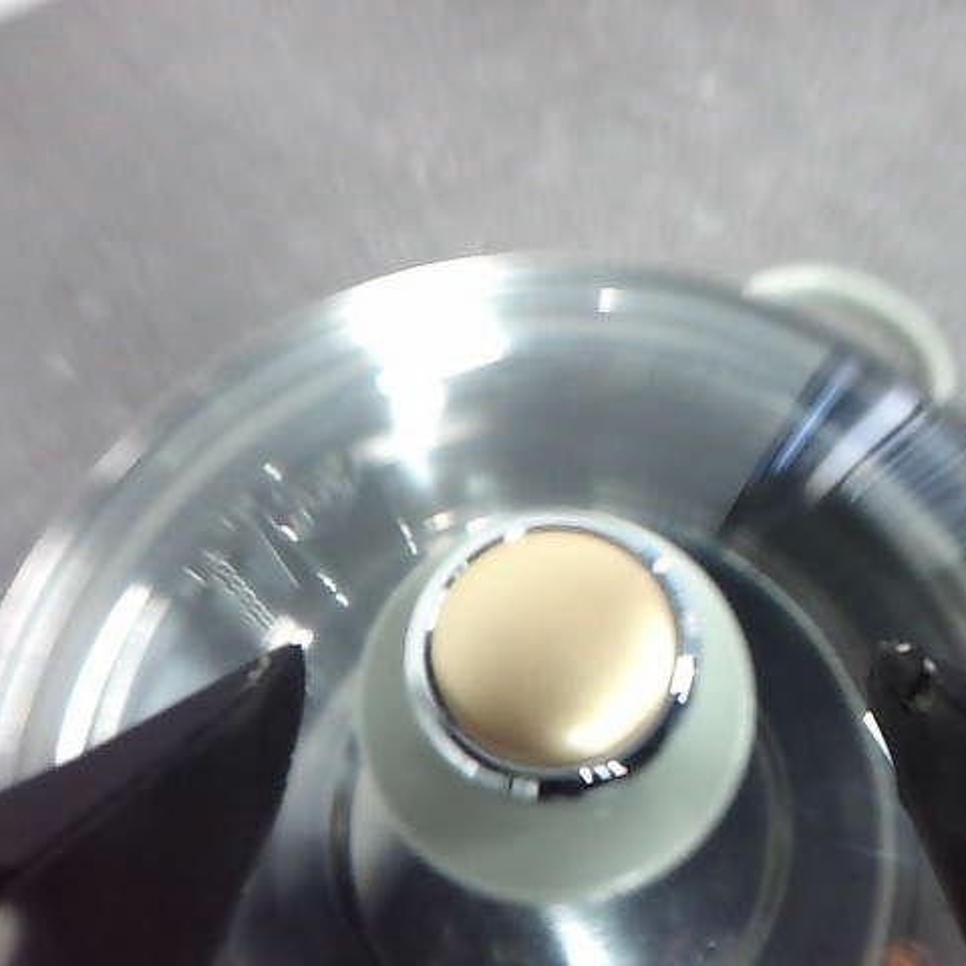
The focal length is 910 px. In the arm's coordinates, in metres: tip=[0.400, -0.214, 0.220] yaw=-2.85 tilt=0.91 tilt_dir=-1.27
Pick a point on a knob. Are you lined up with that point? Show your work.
Knob: pixel (558, 705)
Spot straight below the gripper: (592, 685)
Offset right in the picture: about -0.005 m
Offset up in the picture: about -0.003 m
Picture right, in the arm's axes = (cos(yaw), sin(yaw)) = (cos(-2.85), sin(-2.85)) = (-0.958, -0.287)
Picture up, in the arm's axes = (-sin(yaw), cos(yaw)) = (0.287, -0.958)
Move = offset right * picture right + offset up * picture up = -0.005 * (-0.958, -0.287) + (-0.003) * (0.287, -0.958) = (0.004, 0.004) m
Target = tip + move = (0.400, -0.214) + (0.004, 0.004) = (0.404, -0.210) m
Distance to move = sqrt(0.004^2 + 0.004^2) = 0.006 m
Lined up (within 0.02 m)? 0.006 < 0.02, so yes
